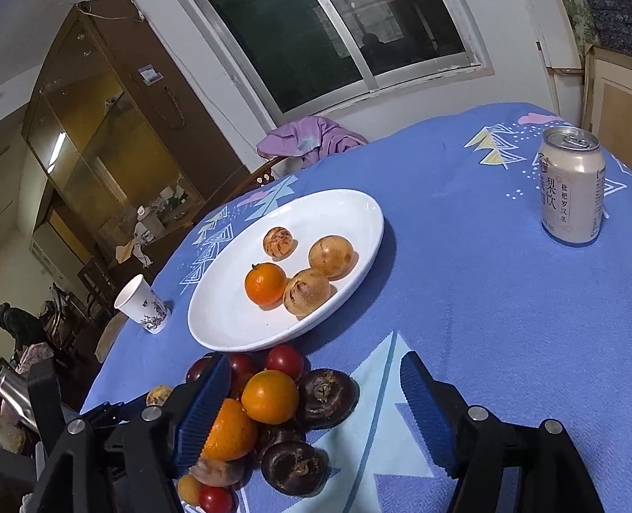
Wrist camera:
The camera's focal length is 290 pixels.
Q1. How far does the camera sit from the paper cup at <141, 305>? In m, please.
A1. 0.383 m

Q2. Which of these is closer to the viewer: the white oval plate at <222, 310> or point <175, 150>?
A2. the white oval plate at <222, 310>

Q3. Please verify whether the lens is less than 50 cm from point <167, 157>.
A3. nope

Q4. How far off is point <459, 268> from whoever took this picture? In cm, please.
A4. 22.7 cm

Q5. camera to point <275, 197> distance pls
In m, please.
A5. 0.558 m

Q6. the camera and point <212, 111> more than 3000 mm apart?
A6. nope

